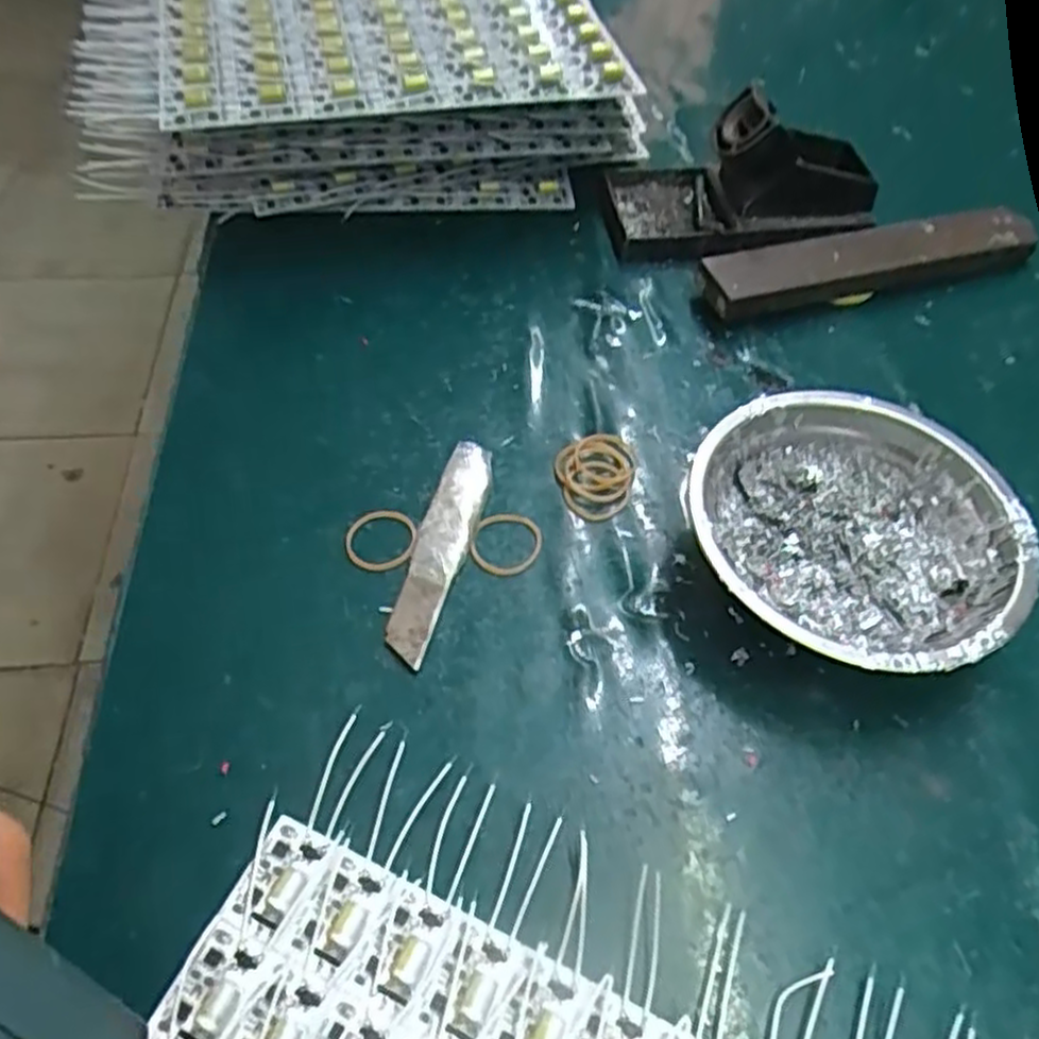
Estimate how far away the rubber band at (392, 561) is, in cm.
34.3
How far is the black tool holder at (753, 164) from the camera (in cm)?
44.5
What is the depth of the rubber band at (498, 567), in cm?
34.3
